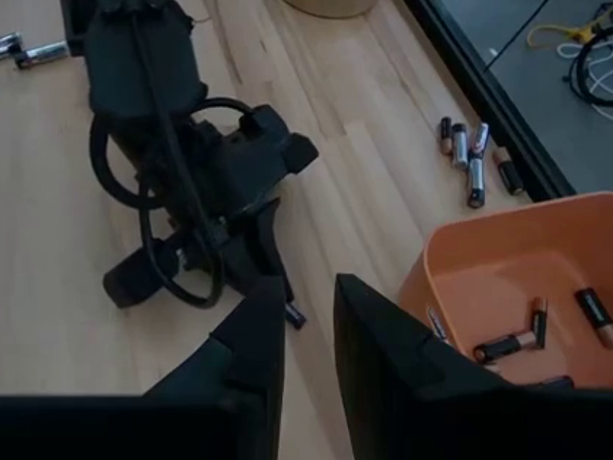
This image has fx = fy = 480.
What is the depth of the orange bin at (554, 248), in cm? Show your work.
Real size ≈ 13.7 cm
Edges: (556, 201), (556, 376)
Size in the image = 376 - 201 = 175 px
Distance = focal length × real size / size in the image = 480 × 13.7 / 175 = 37.6 cm
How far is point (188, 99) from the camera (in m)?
0.26
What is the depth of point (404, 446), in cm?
6.2
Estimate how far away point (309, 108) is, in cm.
47.4
